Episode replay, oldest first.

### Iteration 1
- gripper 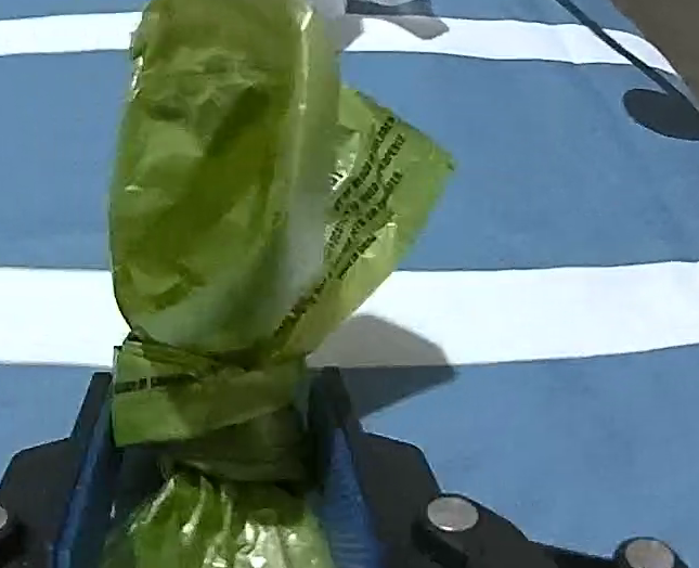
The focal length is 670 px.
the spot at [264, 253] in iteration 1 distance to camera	3.6 inches
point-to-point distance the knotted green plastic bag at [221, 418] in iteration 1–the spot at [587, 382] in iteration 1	3.7 inches

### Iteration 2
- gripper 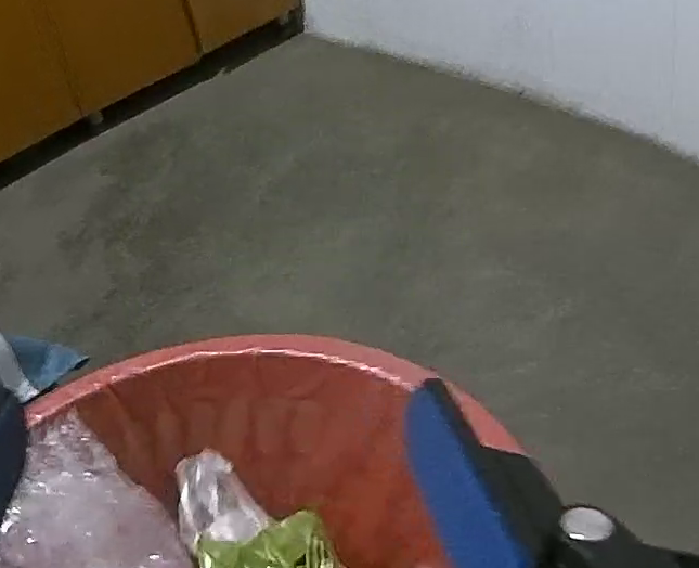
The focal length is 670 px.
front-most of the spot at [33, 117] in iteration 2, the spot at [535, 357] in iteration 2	the spot at [535, 357] in iteration 2
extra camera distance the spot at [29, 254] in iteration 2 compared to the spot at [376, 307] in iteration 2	10.9 inches
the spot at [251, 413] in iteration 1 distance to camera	4.0 inches
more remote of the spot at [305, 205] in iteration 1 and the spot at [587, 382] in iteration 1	the spot at [587, 382] in iteration 1
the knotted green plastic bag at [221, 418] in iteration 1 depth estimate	3.9 inches
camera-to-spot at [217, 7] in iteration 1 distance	3.7 inches
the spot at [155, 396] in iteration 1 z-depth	3.9 inches
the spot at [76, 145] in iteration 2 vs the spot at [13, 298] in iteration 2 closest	the spot at [13, 298] in iteration 2
